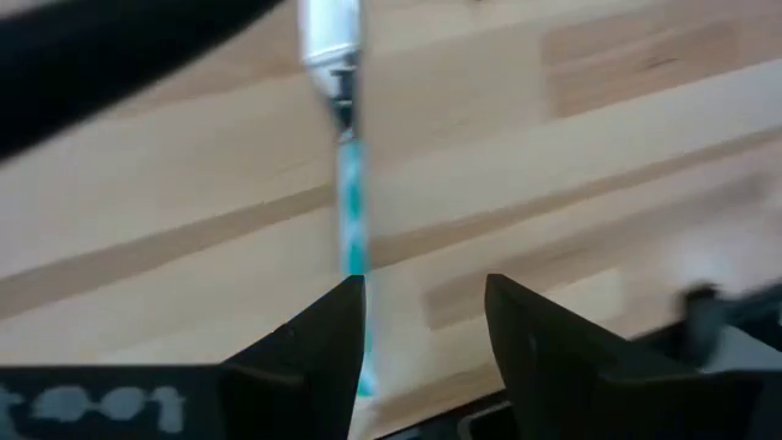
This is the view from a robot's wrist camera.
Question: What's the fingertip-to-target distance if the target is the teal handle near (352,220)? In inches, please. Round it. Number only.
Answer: 3

